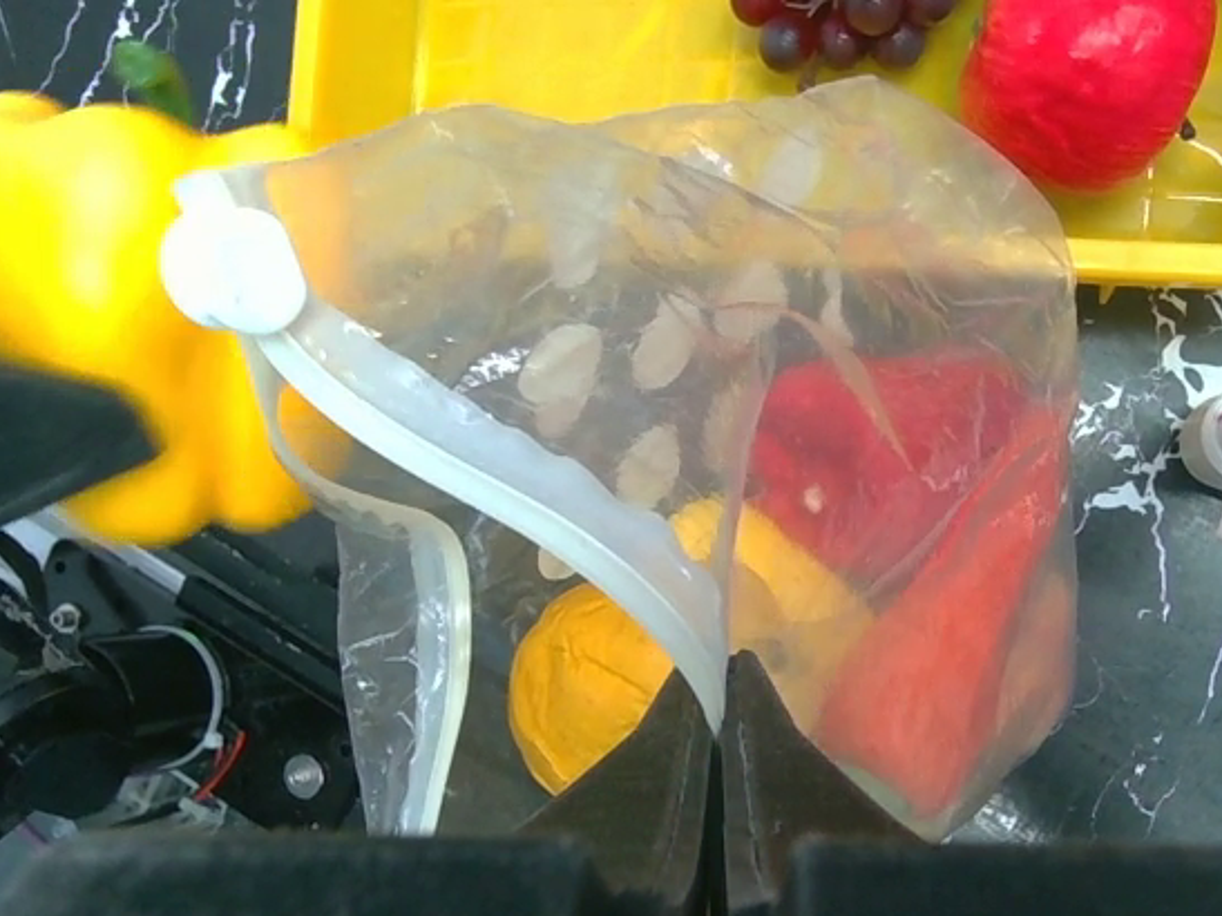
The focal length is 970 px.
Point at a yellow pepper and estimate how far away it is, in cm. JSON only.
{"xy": [61, 177], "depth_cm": 15.2}
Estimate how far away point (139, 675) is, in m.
0.39
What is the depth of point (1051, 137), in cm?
30.7
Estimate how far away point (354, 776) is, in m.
0.43
